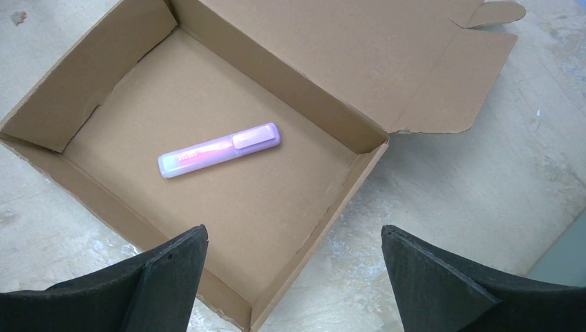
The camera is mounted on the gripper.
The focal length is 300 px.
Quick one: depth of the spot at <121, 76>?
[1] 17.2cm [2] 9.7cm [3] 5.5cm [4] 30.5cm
[4]
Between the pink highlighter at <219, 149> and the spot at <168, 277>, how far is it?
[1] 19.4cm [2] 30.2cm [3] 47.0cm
[1]
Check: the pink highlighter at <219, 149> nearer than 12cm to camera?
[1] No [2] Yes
[1]
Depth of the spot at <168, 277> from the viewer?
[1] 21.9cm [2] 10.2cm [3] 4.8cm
[2]
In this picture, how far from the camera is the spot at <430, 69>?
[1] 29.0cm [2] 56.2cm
[1]
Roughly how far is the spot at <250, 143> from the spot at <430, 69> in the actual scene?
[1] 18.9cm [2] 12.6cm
[1]
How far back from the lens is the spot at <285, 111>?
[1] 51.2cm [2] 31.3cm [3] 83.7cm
[2]
